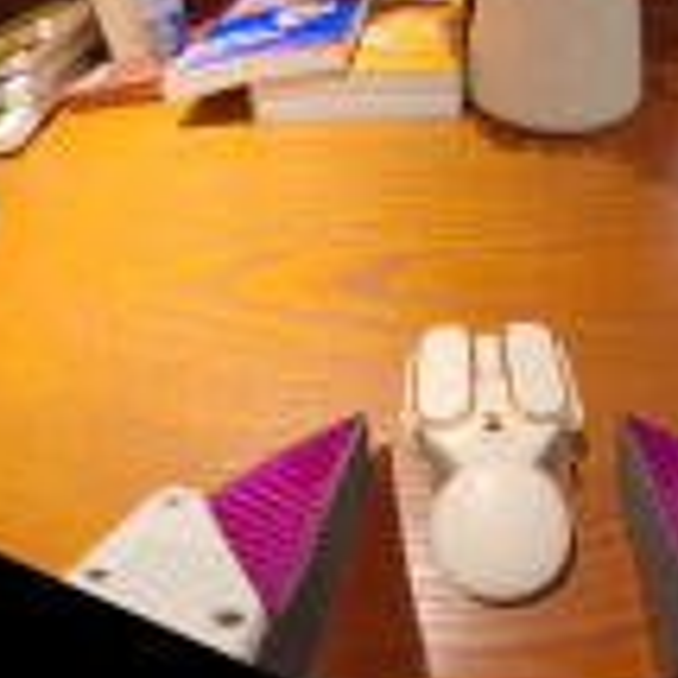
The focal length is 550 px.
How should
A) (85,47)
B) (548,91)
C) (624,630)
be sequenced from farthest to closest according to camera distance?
(85,47), (548,91), (624,630)

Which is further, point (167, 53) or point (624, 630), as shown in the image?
point (167, 53)

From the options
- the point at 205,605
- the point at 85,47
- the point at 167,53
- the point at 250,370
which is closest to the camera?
the point at 205,605

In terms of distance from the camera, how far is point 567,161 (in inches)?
11.82

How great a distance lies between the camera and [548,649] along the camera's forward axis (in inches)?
6.30

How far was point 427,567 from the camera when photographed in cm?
18.9

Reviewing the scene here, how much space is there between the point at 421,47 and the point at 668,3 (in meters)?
0.296

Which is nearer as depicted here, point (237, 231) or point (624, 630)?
point (624, 630)

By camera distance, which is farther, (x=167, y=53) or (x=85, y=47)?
(x=85, y=47)

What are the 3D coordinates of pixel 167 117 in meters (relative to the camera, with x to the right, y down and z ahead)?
(-0.150, -0.170, 0.419)

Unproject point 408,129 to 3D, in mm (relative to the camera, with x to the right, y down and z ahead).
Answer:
(44, -138, 347)

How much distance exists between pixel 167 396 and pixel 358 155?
0.628 feet

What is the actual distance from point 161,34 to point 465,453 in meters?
0.414

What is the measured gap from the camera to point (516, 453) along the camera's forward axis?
17.4 cm

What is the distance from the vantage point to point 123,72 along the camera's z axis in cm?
44.1

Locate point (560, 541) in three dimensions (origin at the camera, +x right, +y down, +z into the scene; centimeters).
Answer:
(6.5, 6.8, 15.9)

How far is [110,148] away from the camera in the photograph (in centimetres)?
40.6

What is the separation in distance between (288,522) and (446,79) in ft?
0.988

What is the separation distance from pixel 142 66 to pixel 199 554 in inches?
18.26

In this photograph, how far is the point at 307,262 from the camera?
0.290 metres

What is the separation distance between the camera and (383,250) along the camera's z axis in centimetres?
28.5

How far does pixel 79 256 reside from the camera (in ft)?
1.083

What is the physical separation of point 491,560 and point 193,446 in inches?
5.31
